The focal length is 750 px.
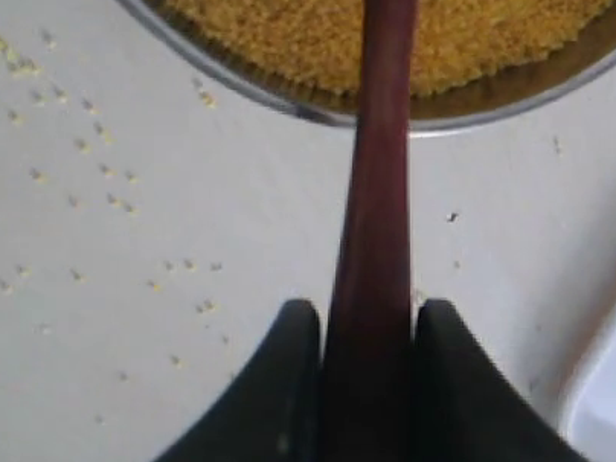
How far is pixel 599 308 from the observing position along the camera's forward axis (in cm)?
26.0

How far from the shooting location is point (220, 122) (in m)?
0.19

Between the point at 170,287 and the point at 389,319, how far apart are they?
4.48 inches

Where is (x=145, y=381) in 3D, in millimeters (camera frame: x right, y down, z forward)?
(-44, 40, 215)

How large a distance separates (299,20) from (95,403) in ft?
0.42

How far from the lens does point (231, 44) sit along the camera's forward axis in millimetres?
132

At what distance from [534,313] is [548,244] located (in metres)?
0.03

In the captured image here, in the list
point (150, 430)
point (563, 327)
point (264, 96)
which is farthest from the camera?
point (563, 327)

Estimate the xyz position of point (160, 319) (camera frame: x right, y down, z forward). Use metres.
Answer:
(-0.039, 0.023, 0.208)

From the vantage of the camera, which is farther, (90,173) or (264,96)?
(90,173)

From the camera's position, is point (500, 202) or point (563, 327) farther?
point (563, 327)

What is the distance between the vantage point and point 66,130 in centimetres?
18.0

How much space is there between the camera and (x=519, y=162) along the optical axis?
225 millimetres

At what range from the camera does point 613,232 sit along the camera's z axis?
249 mm

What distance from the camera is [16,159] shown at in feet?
0.59

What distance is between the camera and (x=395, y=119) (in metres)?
0.10

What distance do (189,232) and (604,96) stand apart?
132mm

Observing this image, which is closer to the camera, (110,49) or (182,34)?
(182,34)

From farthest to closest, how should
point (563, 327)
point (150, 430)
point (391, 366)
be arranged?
1. point (563, 327)
2. point (150, 430)
3. point (391, 366)

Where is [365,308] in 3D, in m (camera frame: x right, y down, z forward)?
(0.008, 0.010, 0.102)

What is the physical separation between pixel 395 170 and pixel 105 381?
0.13 m

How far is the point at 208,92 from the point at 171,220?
3.5cm

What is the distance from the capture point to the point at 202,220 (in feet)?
0.66
